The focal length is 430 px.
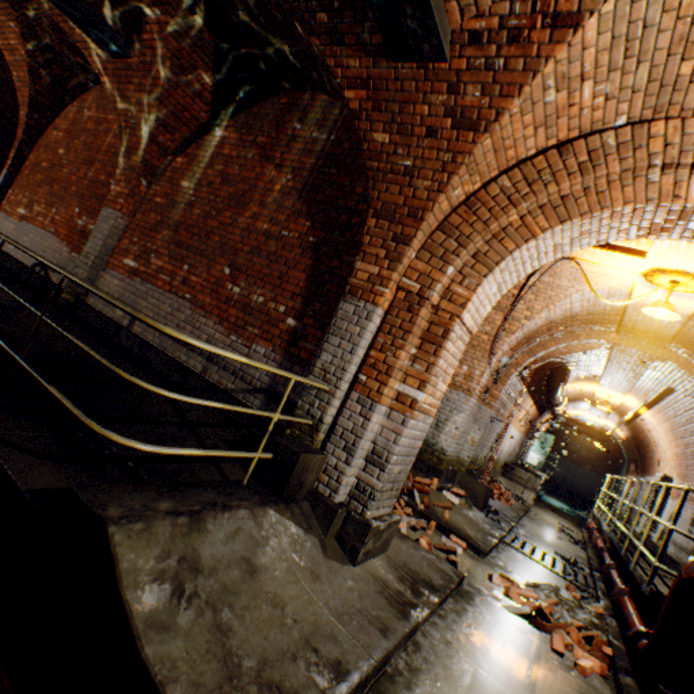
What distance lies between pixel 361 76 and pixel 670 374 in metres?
9.91

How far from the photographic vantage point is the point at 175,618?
90.5 inches

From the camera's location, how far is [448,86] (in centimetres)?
373

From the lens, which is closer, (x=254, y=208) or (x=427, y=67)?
(x=427, y=67)

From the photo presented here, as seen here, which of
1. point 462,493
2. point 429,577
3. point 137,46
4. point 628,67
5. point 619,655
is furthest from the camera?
point 462,493

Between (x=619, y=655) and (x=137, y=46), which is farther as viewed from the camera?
(x=137, y=46)

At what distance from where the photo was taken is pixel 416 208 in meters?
4.25

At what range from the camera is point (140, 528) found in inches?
97.4

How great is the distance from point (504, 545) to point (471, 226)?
22.2ft

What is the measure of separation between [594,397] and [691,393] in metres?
7.64

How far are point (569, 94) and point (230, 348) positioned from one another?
4.27 meters

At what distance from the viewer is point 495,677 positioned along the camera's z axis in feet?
12.5

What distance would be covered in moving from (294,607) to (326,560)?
2.63 feet

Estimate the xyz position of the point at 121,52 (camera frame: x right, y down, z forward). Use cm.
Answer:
(-328, -429, 596)

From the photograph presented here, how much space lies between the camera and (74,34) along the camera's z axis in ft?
21.3

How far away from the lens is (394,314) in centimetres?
437

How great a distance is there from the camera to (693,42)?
3.08 meters

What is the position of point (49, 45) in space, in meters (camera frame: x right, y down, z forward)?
(-5.61, -5.69, 7.65)

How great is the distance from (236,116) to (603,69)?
494 centimetres

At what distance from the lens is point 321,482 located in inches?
169

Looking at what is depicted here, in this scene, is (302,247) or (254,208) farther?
(254,208)

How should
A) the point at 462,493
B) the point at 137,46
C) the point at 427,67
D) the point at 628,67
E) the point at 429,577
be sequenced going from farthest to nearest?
the point at 462,493, the point at 137,46, the point at 429,577, the point at 427,67, the point at 628,67

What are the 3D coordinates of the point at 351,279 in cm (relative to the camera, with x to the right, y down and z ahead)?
(3, -73, 454)
